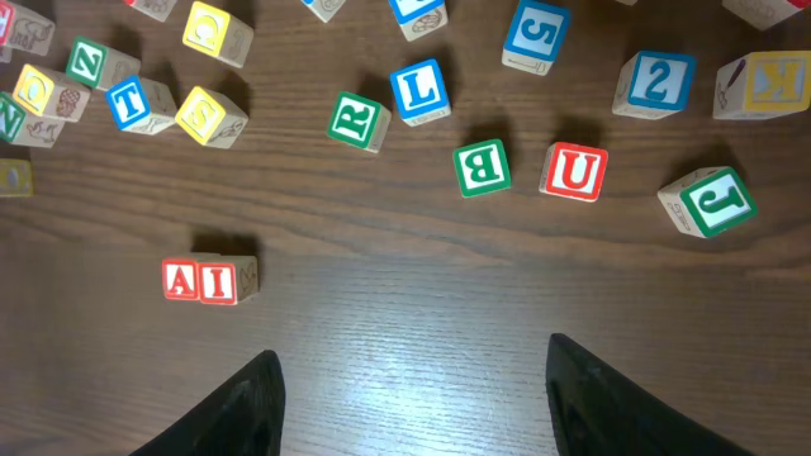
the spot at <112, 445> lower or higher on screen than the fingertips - Lower
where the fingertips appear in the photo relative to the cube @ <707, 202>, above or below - Below
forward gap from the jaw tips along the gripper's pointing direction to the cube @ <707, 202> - 5.5 in
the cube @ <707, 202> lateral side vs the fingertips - Right
